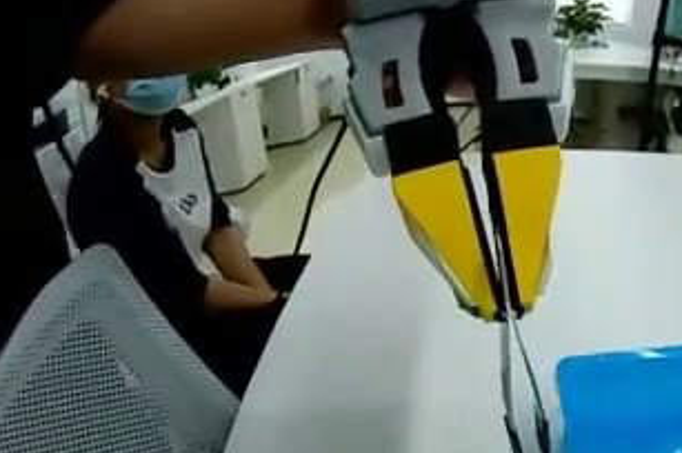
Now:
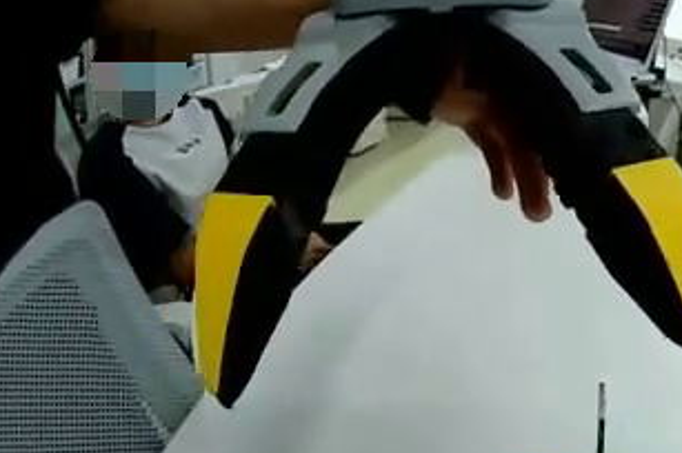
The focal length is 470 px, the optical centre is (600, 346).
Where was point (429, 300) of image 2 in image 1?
[412, 284]
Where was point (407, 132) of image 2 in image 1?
[287, 159]
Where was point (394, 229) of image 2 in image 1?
[352, 236]
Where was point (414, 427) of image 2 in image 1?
[442, 375]
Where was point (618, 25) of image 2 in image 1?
hidden
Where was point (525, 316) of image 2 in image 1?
hidden
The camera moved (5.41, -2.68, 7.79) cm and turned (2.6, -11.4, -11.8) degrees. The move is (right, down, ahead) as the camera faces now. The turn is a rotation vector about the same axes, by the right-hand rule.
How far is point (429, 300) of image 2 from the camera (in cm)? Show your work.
Match in image 1: (412, 284)
Lens distortion: too large to triangulate
Depth ≈ 33.2 cm
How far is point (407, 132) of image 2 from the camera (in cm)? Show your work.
Match in image 1: (287, 159)
Lens distortion: too large to triangulate
Depth ≈ 335.4 cm
